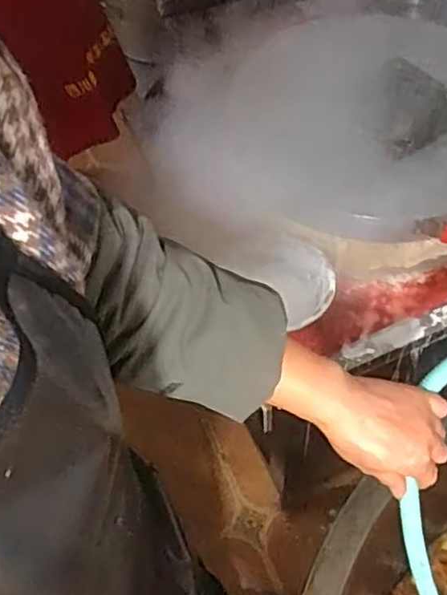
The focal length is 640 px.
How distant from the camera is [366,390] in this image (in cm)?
50.3

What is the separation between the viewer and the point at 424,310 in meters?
0.890

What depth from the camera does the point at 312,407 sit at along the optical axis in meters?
0.493

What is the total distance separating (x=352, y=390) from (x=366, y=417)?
24 mm

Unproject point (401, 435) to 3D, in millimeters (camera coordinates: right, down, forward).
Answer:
(144, 111, 494)

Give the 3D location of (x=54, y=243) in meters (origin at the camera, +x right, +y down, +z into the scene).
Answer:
(-0.074, -0.023, 0.295)

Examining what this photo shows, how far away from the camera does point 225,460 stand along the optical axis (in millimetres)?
1498

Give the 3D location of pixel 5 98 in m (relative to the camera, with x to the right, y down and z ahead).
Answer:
(-0.089, -0.082, 0.278)

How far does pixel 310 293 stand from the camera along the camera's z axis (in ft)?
3.083

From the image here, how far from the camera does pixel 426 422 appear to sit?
51.4cm

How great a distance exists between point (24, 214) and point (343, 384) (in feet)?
0.992

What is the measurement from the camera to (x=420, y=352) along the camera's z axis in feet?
2.902

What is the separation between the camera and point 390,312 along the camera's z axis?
0.896 meters

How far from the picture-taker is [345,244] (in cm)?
92.8

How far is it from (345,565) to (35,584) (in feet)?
1.357
